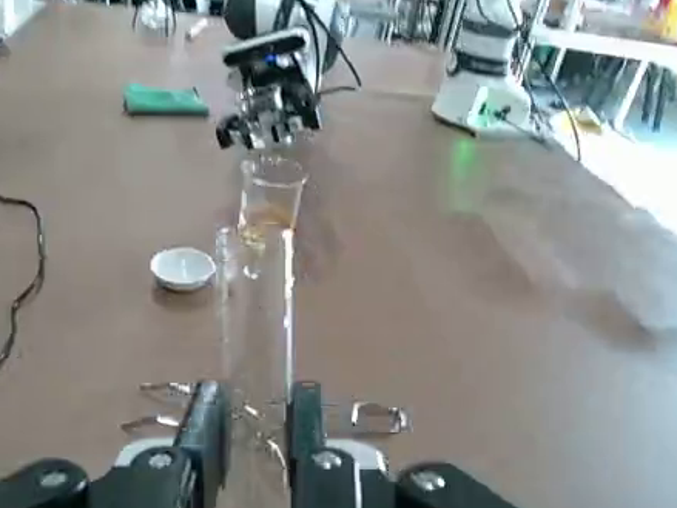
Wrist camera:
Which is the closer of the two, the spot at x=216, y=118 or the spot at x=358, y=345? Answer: the spot at x=358, y=345
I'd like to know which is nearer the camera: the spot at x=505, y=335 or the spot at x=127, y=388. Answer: the spot at x=127, y=388
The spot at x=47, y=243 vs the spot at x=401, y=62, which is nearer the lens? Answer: the spot at x=47, y=243
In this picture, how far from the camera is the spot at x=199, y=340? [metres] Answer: approx. 0.571 m
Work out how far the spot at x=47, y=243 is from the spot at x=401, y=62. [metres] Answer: approx. 1.227 m
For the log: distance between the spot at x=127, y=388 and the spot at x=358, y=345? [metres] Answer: approx. 0.229 m
